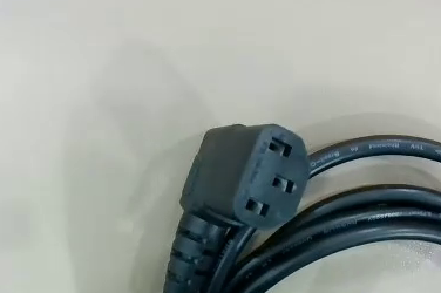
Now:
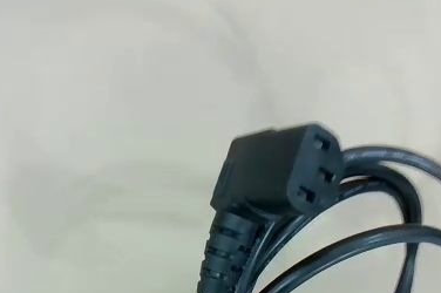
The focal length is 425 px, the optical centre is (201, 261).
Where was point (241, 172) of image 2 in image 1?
on the gripper
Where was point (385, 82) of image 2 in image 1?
out of view
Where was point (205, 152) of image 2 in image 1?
out of view
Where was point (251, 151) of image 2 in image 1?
on the gripper
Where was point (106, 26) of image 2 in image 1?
out of view
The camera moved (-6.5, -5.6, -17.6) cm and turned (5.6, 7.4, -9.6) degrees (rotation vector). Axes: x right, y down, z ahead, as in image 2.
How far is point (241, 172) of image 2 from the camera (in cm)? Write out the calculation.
Same point in image 1: it moves with the camera, so can't triangulate
Depth ≈ 11.8 cm
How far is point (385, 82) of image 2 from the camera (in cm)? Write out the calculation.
Same point in image 1: out of view, so can't triangulate
Depth ≈ 25.0 cm
